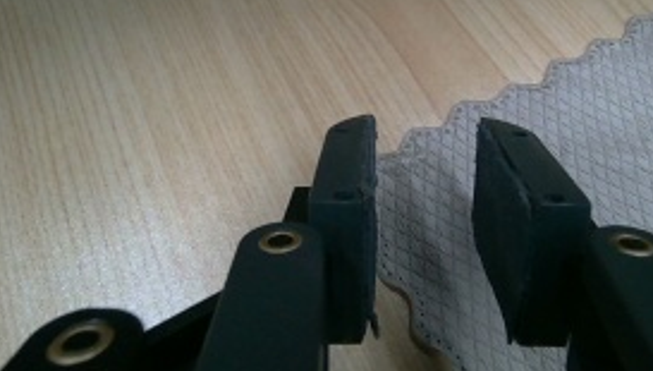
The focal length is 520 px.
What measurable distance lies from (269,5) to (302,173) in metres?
0.051

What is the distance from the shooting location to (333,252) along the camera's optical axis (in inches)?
2.89

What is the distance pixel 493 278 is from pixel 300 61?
0.246 ft

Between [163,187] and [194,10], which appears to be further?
[194,10]

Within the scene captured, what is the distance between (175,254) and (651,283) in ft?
0.288

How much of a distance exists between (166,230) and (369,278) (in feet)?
0.180

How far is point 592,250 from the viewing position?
6.5cm

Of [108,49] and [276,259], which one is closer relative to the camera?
[276,259]

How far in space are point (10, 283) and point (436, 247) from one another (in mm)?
86

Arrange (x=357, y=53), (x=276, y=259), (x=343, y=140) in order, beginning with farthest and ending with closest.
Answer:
(x=357, y=53) > (x=343, y=140) > (x=276, y=259)

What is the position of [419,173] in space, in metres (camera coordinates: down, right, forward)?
(-0.003, 0.021, 0.115)

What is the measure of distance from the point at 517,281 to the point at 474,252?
3.4cm

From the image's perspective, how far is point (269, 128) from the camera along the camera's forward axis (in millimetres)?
123

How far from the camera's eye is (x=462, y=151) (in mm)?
117

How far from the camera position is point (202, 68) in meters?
0.132

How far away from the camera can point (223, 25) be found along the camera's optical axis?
0.452ft

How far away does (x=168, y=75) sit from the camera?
0.132 meters

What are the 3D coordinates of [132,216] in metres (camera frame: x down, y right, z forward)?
(0.006, -0.041, 0.117)

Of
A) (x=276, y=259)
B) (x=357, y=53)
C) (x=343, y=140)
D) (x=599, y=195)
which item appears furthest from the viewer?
(x=357, y=53)

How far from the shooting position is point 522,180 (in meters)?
0.073

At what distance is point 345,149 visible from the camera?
84 mm

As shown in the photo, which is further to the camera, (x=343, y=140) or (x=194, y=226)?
(x=194, y=226)

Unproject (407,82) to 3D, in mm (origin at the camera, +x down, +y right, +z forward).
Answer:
(-25, 20, 126)
